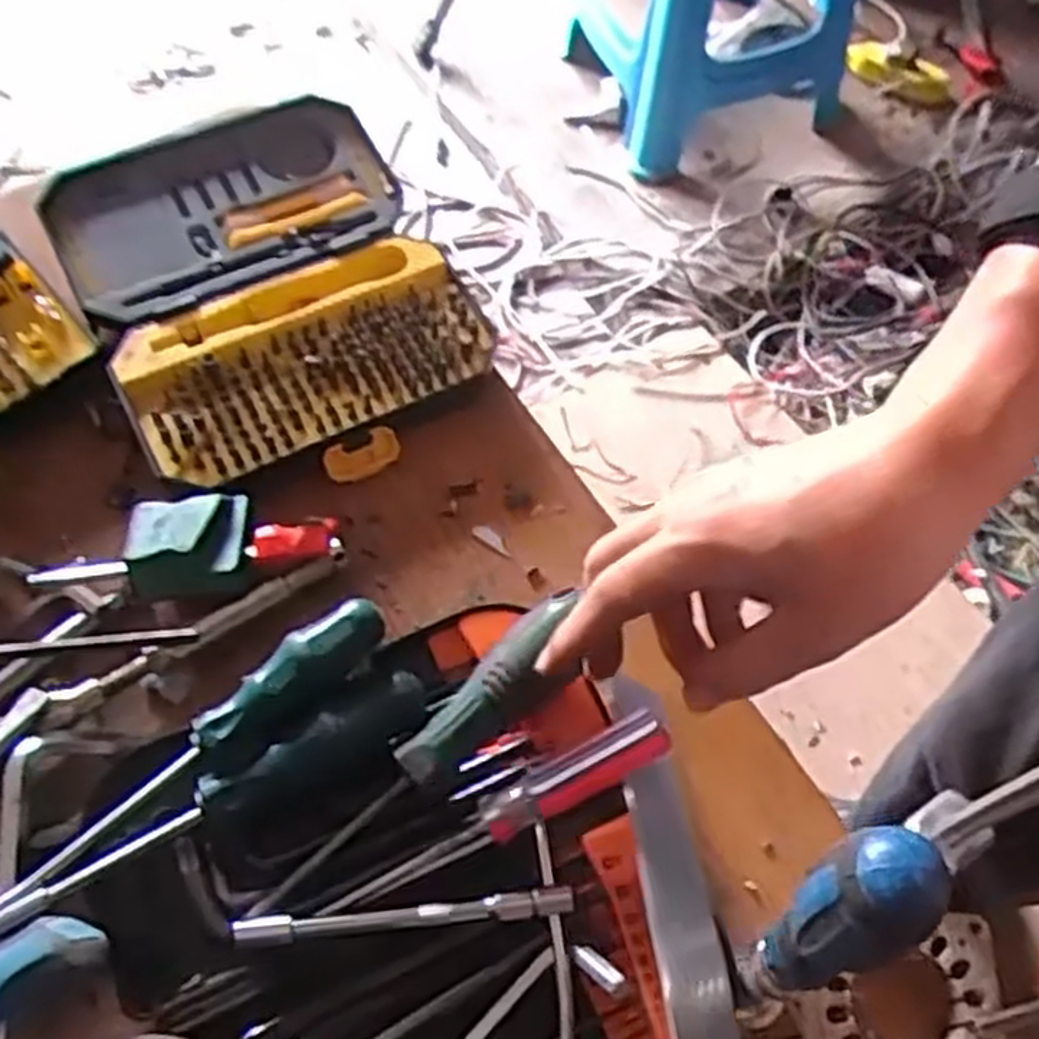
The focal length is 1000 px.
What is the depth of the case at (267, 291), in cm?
53.7
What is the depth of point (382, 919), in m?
0.382
